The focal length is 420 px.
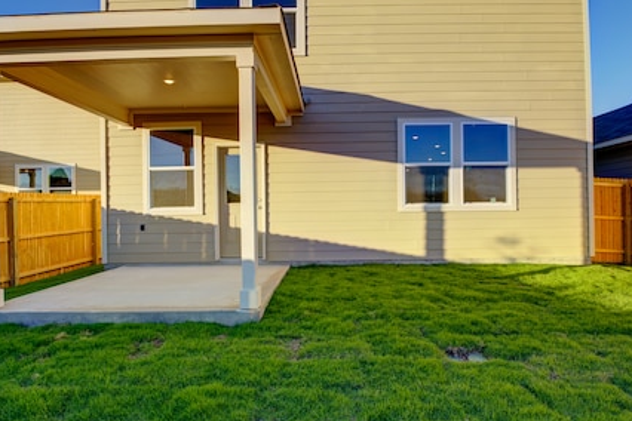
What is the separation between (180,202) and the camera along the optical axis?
24.8 ft

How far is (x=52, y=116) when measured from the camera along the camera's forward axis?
12046 millimetres

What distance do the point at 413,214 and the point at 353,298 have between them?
9.44 feet

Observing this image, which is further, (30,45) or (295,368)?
(30,45)

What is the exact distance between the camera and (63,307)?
4.47 meters

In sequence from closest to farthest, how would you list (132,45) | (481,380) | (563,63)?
(481,380) < (132,45) < (563,63)

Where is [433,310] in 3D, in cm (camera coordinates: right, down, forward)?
(125, 106, 445)

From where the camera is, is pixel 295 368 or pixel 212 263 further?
pixel 212 263

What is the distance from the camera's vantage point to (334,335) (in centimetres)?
372

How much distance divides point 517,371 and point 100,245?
26.5ft

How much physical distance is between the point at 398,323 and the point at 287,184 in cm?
392

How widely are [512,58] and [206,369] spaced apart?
7105mm

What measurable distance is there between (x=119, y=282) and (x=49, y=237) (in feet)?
7.08

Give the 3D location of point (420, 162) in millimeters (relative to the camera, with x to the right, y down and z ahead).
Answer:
(1853, -847, 7389)

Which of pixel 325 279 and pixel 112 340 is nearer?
pixel 112 340

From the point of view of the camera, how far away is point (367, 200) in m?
7.38

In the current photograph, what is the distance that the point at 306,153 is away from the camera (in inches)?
291

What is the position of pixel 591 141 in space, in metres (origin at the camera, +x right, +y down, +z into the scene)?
(4.85, -1.21, 7.26)

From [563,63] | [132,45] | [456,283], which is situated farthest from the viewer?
[563,63]

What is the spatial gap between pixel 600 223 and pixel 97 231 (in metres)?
9.59

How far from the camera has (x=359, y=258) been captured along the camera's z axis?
7392 millimetres

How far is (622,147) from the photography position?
34.0 ft

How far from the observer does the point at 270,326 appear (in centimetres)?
399
